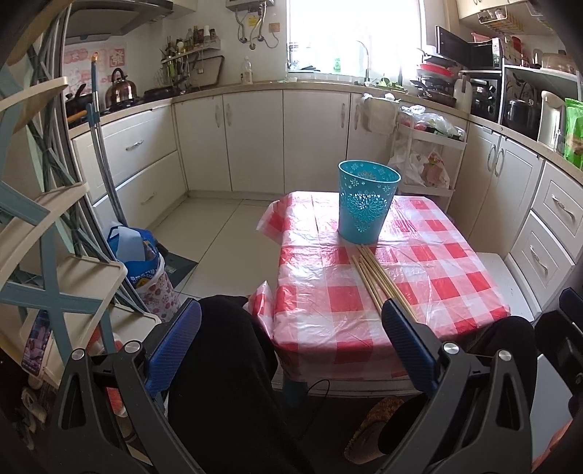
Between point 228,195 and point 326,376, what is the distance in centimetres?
141.7

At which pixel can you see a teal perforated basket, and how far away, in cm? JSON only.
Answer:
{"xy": [366, 204], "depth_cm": 42.5}

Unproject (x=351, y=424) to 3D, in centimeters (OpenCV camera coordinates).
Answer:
(18.5, 56.0, 47.8)

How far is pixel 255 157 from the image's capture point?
4.390 feet

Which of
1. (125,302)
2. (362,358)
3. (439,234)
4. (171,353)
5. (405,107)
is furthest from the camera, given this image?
(405,107)

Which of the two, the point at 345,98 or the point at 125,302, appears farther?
the point at 345,98

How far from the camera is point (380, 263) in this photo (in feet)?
1.45

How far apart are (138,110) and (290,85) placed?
86.7 centimetres

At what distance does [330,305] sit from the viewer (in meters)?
0.36

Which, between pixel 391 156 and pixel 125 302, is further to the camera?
pixel 391 156

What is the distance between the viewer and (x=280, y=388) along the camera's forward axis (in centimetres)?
57.7

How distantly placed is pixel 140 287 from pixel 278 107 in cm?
112.1

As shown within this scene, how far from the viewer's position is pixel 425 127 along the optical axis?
82.6 cm

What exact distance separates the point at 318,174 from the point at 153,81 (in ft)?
5.55

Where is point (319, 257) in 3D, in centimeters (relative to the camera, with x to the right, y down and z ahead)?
(5.9, 4.1, 45.7)

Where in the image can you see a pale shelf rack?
(43, 204)

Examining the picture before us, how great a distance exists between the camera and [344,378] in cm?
33.0

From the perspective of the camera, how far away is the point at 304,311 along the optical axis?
0.34 meters

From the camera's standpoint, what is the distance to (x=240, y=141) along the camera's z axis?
4.211 ft
